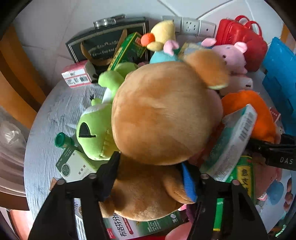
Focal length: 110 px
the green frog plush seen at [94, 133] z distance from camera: 5.5 in.
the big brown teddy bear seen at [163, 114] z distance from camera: 3.2 in.
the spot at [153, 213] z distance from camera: 3.1 in.
